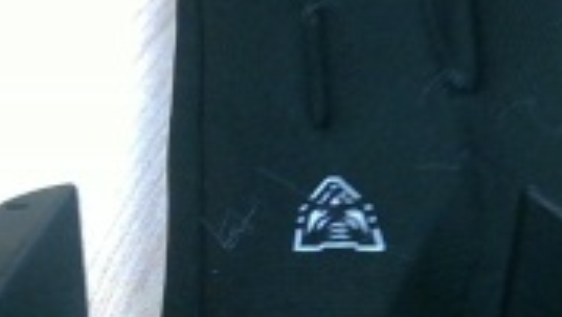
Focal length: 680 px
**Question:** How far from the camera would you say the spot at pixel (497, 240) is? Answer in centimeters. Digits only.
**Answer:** 13.8

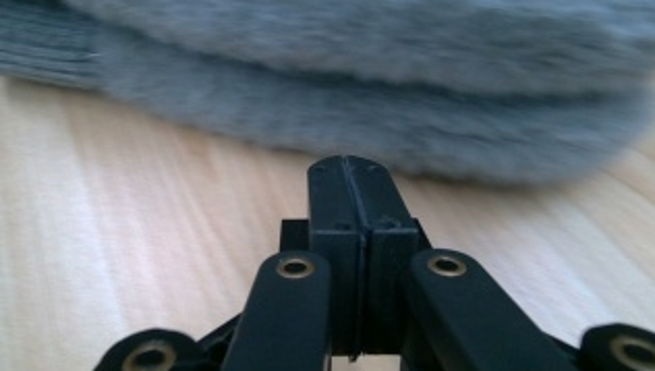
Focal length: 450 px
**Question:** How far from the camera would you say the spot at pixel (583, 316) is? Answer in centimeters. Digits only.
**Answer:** 12.4

